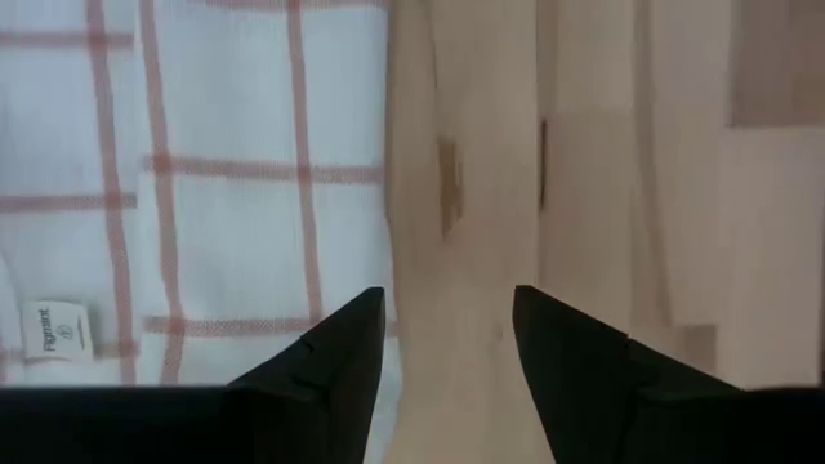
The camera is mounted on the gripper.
> What horizontal-and-vertical displacement aligns the gripper with the small white tag at pixel [61, 328]?
left by 6.6 inches; down by 1.8 inches
> How far does the TCP still need to travel forward to reach the level of the small white tag at pixel [61, 328]?
approx. 2.4 inches
